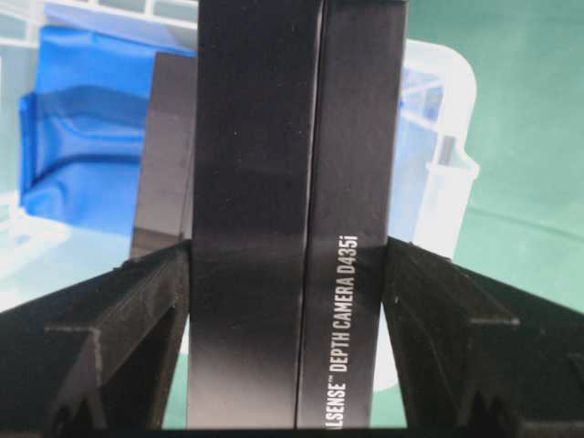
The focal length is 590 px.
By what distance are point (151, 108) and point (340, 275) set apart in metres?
0.260

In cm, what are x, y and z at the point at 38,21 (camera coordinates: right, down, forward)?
(-17.9, -14.8, 42.6)

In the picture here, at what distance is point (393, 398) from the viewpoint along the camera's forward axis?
0.508 m

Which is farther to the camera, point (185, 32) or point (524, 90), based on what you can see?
point (524, 90)

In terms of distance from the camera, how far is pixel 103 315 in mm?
95

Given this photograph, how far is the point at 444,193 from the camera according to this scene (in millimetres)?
312

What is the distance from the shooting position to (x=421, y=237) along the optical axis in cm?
31.8

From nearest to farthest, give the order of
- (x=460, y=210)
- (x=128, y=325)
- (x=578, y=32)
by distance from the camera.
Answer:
1. (x=128, y=325)
2. (x=460, y=210)
3. (x=578, y=32)

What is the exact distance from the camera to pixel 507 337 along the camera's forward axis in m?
0.085

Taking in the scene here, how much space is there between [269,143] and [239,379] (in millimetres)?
57

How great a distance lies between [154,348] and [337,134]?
0.062 meters

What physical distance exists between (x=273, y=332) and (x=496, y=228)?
0.371 meters

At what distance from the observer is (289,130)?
135 millimetres

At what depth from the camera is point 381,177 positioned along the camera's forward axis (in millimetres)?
139

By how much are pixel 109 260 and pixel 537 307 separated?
41.0 cm

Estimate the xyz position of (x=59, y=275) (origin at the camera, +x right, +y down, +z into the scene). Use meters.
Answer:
(-0.165, 0.035, 0.429)

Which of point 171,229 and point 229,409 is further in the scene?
point 171,229

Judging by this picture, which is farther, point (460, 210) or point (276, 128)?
point (460, 210)

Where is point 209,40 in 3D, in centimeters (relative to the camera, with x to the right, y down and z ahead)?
(-1.7, -4.0, 12.9)

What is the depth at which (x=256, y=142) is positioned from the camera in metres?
0.136

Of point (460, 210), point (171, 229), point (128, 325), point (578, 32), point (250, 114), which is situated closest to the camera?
point (128, 325)

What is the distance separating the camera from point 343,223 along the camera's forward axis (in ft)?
0.463

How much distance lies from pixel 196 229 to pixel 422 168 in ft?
0.720
